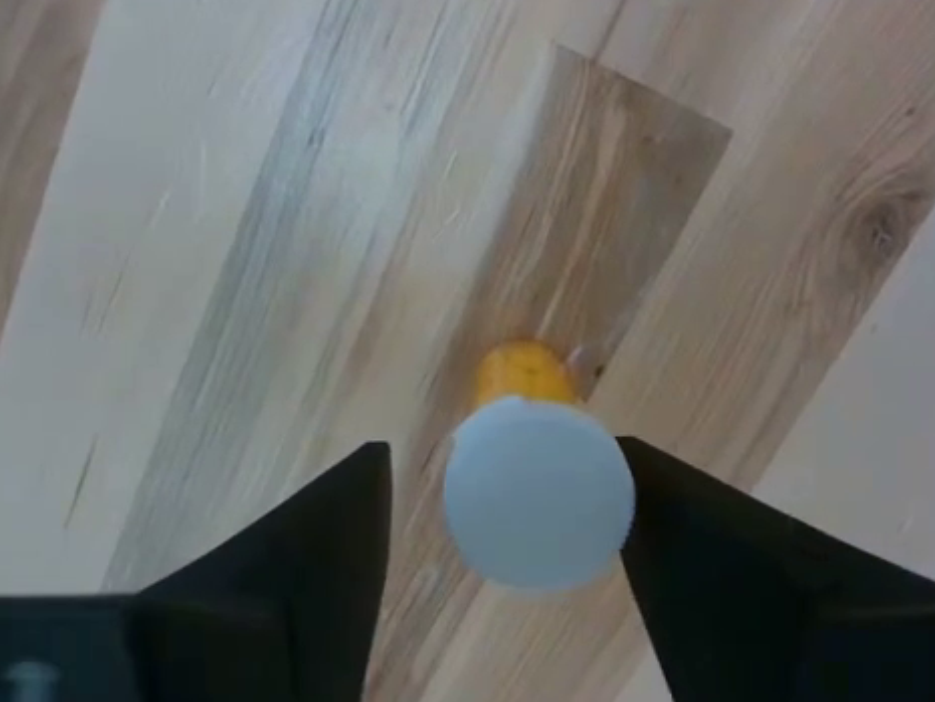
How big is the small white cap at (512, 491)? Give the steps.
Physical span ≈ 2.6 cm
Endpoints: (445, 480), (631, 511)
Span in pixels = sqrt((631 - 445)^2 + (511 - 480)^2) = 189 px
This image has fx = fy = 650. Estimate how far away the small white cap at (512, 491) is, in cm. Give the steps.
Depth = focal length * physical span / span in pixels = 650 * 2.6 / 189 = 8.9 cm
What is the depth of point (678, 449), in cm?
14.9
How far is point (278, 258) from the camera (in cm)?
14.7
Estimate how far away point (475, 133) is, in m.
0.138
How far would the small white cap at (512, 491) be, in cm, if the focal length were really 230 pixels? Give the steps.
Depth = focal length * physical span / span in pixels = 230 * 2.6 / 189 = 3.2 cm
